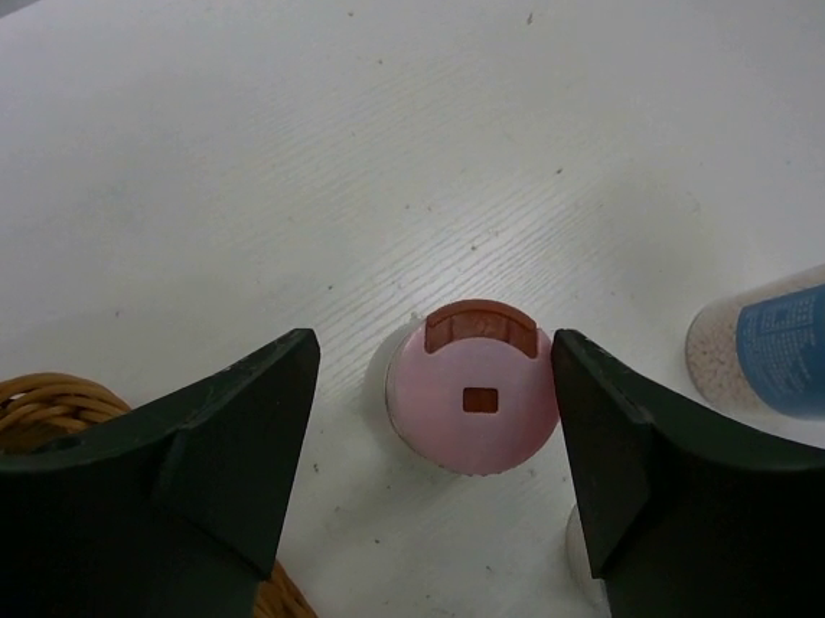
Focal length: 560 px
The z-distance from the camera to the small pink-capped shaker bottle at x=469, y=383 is 14.0 centimetres.
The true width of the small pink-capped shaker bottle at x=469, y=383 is 4.2 centimetres.
